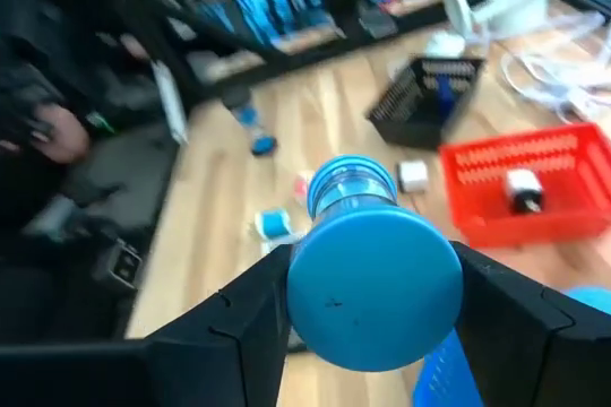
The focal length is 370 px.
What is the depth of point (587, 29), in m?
0.537
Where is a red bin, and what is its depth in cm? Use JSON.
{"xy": [536, 180], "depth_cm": 36.8}
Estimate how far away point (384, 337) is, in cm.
10.4
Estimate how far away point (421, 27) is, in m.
0.706
